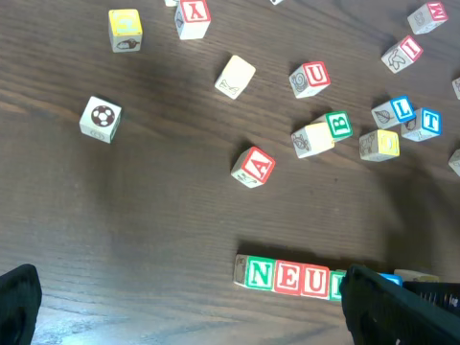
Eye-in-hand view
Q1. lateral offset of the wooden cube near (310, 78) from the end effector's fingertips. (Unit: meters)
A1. For the wooden cube near (310, 78): 0.141 m right.

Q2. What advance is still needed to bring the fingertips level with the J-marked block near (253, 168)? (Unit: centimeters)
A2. 21.5 cm in the pointing direction.

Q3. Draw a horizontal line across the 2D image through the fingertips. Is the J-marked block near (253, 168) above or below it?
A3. In the 2D image, the J-marked block near (253, 168) is above the fingertips.

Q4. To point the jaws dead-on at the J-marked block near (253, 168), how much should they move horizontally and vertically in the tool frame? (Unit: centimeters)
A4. The in-plane displacement from the gripper axis to the J-marked block near (253, 168) amounts to 6.7 cm right and 6.2 cm down.

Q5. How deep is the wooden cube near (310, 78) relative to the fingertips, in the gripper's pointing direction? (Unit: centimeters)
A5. 29.8 cm along the approach axis.

